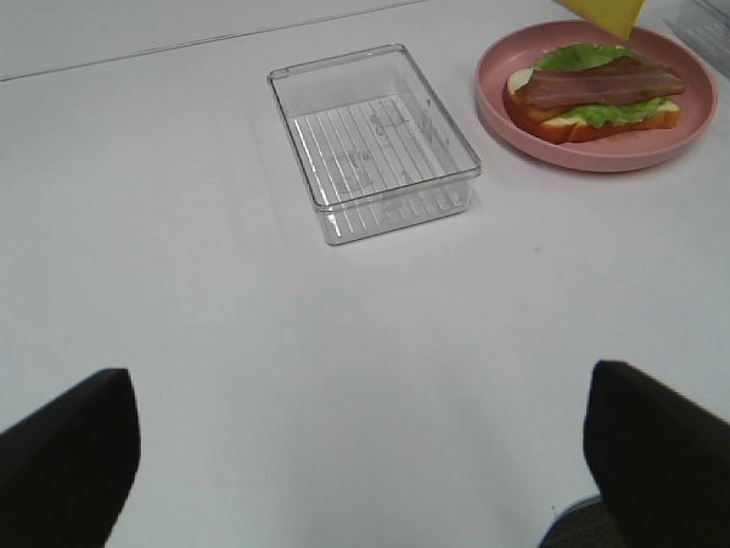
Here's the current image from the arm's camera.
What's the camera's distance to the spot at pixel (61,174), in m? Approximately 0.537 m.
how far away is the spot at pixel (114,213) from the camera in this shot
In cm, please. It's 50.4 cm away.
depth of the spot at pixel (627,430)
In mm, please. 107 mm.
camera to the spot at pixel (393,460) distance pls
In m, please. 0.365 m from the camera.
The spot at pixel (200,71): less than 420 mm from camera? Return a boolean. false
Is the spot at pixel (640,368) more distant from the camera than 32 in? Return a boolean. false
